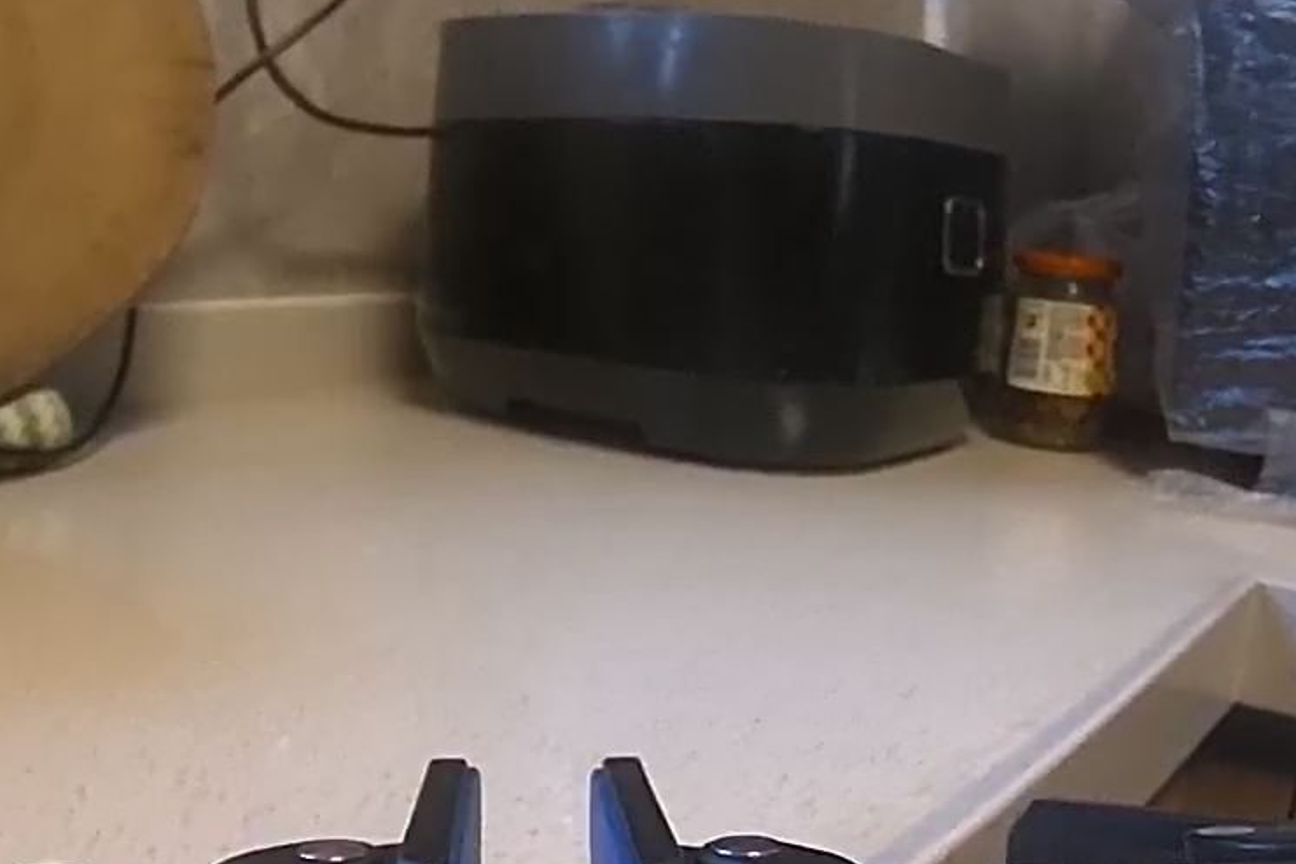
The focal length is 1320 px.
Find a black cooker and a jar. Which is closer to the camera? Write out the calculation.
Black cooker: at (710, 229), depth ≈ 61.8 cm
Jar: at (1060, 340), depth ≈ 71.9 cm
Comparison: 61.8 < 71.9
Answer: black cooker
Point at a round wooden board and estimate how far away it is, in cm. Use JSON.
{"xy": [28, 90], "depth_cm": 57.3}
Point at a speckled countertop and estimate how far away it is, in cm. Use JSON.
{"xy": [256, 649], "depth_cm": 36.3}
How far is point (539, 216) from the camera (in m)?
0.68
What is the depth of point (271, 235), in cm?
81.6
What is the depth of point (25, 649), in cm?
35.2
